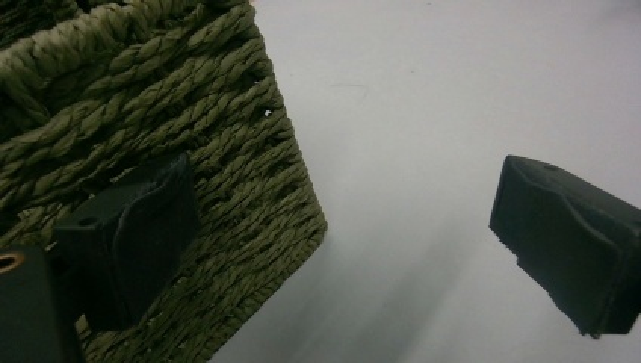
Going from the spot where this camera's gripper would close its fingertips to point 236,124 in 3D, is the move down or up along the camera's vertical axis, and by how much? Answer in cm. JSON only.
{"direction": "up", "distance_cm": 2.0}

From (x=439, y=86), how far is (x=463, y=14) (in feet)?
0.389

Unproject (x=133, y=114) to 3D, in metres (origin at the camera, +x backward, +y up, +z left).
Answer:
(-0.080, 0.017, 0.046)

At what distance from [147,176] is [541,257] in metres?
0.092

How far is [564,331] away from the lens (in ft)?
0.379

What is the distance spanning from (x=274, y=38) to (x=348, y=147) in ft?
0.662

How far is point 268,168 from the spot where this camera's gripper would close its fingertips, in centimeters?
3.0

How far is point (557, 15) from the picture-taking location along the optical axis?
0.259 m

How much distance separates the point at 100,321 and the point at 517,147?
192 millimetres

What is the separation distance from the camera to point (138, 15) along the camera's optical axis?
0.070 m

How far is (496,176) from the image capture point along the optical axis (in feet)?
0.544

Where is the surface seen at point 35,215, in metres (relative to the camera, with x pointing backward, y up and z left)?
(-0.074, -0.008, 0.065)

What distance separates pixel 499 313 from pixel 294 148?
10.0cm

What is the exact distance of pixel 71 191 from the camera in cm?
7.7

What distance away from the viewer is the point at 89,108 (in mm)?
72

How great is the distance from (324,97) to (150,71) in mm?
180

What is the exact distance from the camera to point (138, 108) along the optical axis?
0.261ft

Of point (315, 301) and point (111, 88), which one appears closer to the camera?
point (111, 88)

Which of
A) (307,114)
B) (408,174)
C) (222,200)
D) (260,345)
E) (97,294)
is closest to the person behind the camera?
(97,294)

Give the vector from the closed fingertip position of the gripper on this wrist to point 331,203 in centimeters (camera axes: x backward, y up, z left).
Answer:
(-6.5, -1.0, 0.4)

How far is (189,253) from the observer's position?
107 mm

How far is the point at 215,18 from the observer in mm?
82

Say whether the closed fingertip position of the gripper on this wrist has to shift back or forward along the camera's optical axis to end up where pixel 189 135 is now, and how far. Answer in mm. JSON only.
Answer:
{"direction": "back", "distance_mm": 19}

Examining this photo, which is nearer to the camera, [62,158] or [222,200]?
[62,158]

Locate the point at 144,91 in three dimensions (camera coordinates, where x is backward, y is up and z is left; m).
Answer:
(-0.079, 0.022, 0.043)

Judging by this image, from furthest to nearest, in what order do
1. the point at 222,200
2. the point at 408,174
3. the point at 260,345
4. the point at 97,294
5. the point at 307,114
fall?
the point at 307,114 → the point at 408,174 → the point at 260,345 → the point at 222,200 → the point at 97,294

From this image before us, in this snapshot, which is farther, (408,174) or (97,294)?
(408,174)
